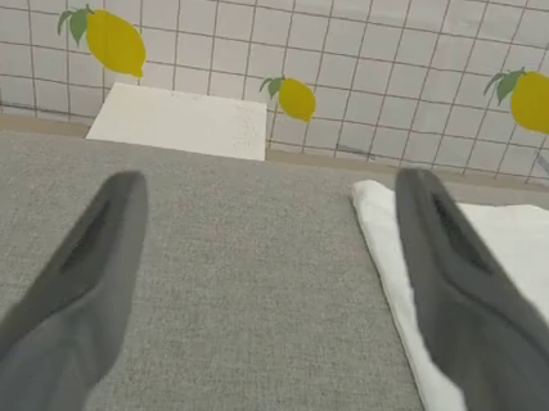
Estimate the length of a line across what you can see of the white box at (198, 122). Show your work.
Actual size: about 22.5 cm
Endpoints: (100, 109), (266, 131)
Apparent size = sqrt((266 - 100)^2 + (131 - 109)^2) = 167 px
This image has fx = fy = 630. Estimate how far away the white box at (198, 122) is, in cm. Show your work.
Depth = focal length * actual size / apparent size = 630 * 22.5 / 167 = 84.9 cm
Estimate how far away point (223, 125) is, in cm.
85.5
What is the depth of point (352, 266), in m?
0.31
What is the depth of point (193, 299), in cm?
27.9
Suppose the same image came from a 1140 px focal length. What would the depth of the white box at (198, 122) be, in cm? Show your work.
Depth = focal length * actual size / apparent size = 1140 * 22.5 / 167 = 153.6 cm
